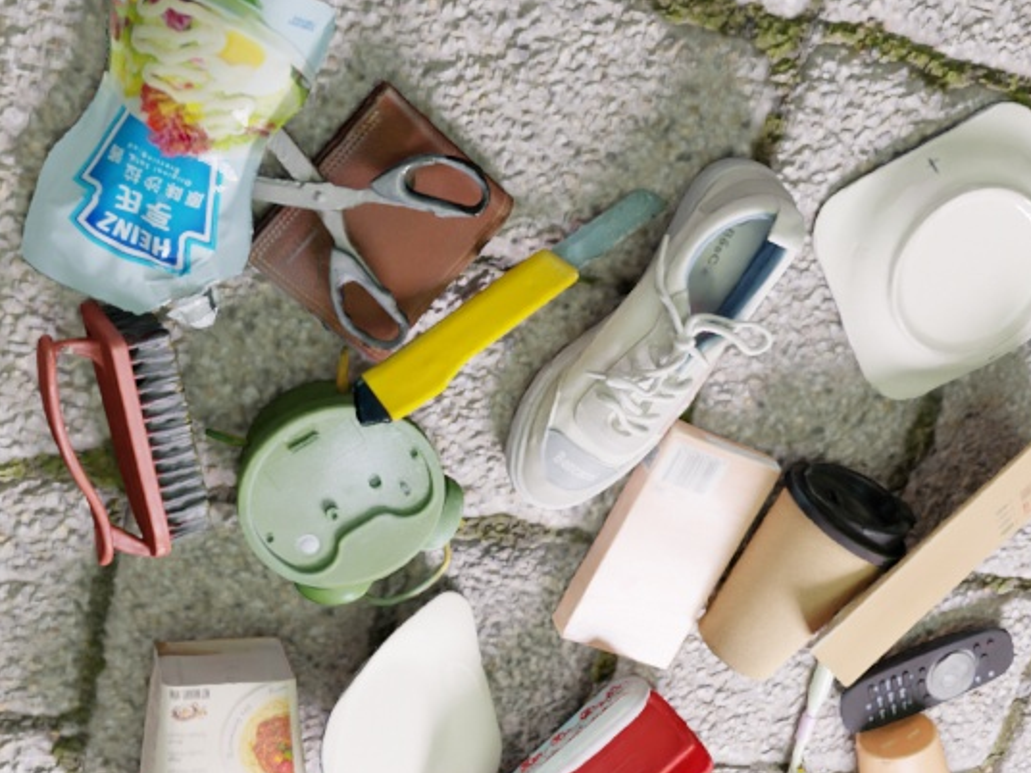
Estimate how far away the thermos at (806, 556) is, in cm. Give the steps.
Opposite edges: (864, 474), (748, 677)
True span across the view ~ 15.0 cm
Span in the image = sqrt((864 - 748)**2 + (677 - 474)**2) = 234 px
Focal length ~ 1770 px
Distance = focal length * true span / span in the image = 1770 * 15.0 / 234 = 113.5 cm
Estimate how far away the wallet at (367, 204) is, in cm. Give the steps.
Opposite edges: (276, 137), (450, 284)
True span across the view ~ 12.4 cm
Span in the image = sqrt((450 - 276)**2 + (284 - 137)**2) = 228 px
Distance = focal length * true span / span in the image = 1770 * 12.4 / 228 = 96.3 cm
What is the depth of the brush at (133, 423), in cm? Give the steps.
Opposite edges: (90, 299), (150, 556)
True span across the view ~ 14.3 cm
Span in the image = sqrt((150 - 90)**2 + (556 - 299)**2) = 264 px
Distance = focal length * true span / span in the image = 1770 * 14.3 / 264 = 95.9 cm
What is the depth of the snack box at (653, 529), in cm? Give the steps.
Opposite edges: (724, 439), (603, 651)
True span across the view ~ 15.6 cm
Span in the image = sqrt((724 - 603)**2 + (651 - 439)**2) = 244 px
Distance = focal length * true span / span in the image = 1770 * 15.6 / 244 = 113.2 cm
